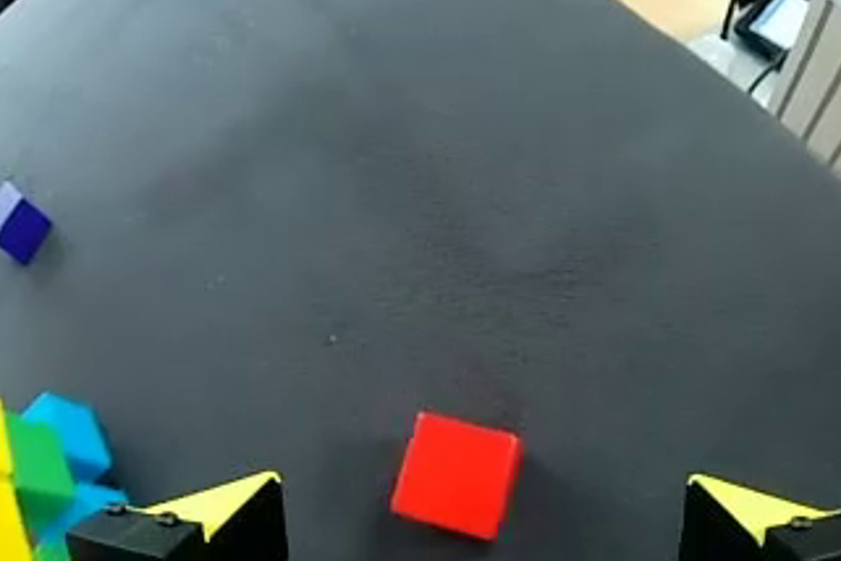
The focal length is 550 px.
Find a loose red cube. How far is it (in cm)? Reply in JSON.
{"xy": [457, 475], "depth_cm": 15.1}
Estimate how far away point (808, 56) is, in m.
0.457
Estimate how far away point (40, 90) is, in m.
0.310
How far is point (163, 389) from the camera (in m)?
0.201
